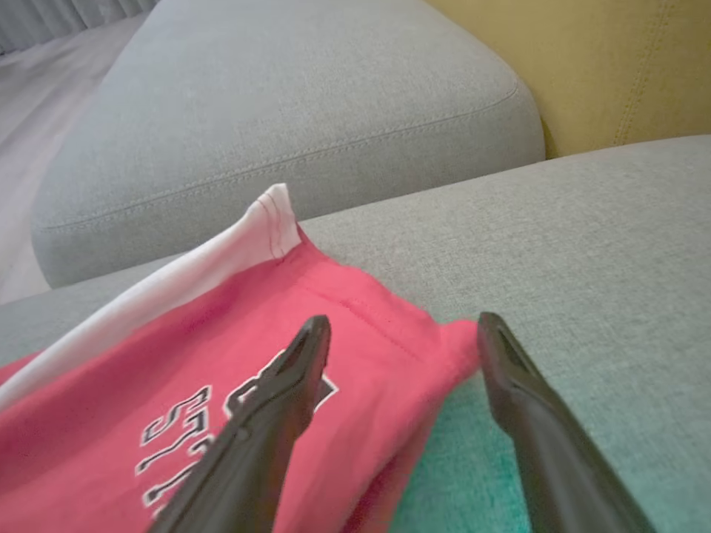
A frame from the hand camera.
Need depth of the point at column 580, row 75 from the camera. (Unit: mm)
345 mm

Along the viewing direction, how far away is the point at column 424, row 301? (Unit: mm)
158 mm

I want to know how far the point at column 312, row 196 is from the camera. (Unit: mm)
370 mm

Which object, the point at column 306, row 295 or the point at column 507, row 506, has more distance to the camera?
the point at column 306, row 295

